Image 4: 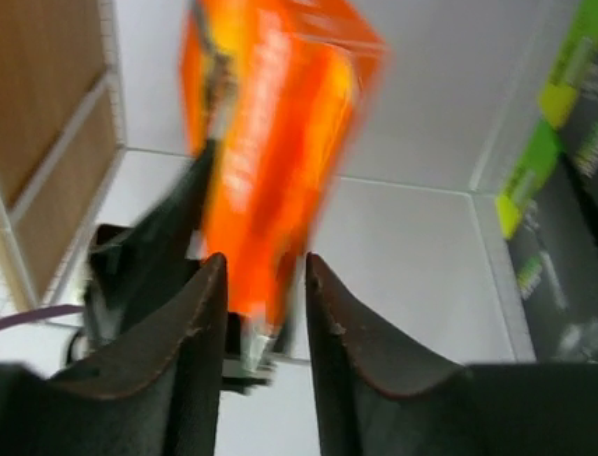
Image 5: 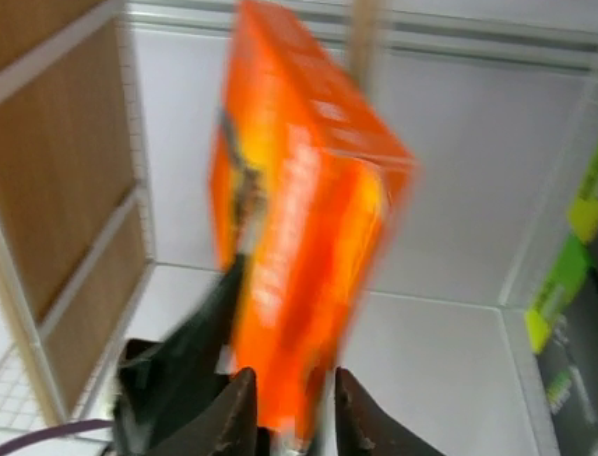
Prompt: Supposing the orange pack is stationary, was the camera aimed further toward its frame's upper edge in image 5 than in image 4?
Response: yes

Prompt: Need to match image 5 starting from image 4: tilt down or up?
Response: up

